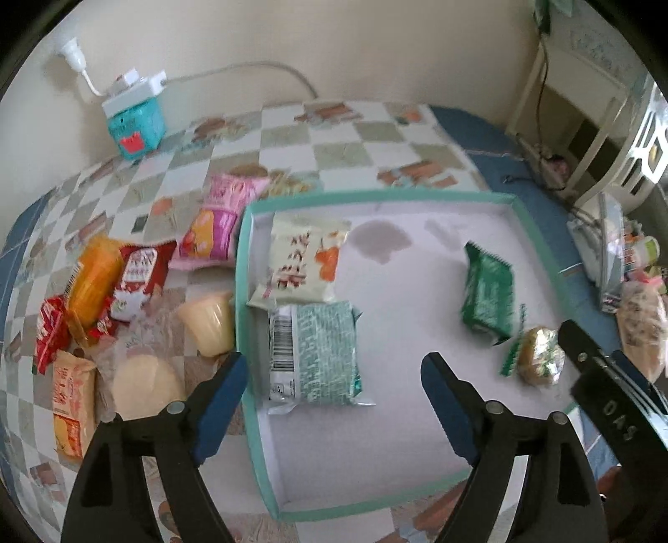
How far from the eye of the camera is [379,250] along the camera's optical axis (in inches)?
8.61

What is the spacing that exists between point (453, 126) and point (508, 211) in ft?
0.725

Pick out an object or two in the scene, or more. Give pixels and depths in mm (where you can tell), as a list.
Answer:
- pink packet (221, 222): 186 mm
- jelly cup (211, 322): 155 mm
- power adapter (144, 91)
- shallow teal-rimmed tray (242, 293): 170 mm
- pale green packet (317, 355): 147 mm
- red packet (142, 276): 173 mm

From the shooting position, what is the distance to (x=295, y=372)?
0.141 m

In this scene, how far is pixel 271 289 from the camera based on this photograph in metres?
0.179

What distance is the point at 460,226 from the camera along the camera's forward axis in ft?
0.788

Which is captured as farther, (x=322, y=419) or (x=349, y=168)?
(x=349, y=168)

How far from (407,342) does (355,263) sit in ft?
0.252

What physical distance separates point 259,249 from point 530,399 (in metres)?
0.271

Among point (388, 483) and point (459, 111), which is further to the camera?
point (459, 111)

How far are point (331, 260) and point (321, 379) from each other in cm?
8.8

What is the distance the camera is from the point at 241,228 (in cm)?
19.4

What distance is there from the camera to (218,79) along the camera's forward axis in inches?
11.32

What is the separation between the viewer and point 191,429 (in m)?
0.061

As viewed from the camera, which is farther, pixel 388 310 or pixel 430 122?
pixel 430 122

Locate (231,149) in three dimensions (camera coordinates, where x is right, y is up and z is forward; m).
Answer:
(-0.136, 0.184, 0.289)

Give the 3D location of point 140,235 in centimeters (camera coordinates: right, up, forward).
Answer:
(-21.2, 5.6, 22.0)

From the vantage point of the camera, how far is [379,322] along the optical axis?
19.0 centimetres
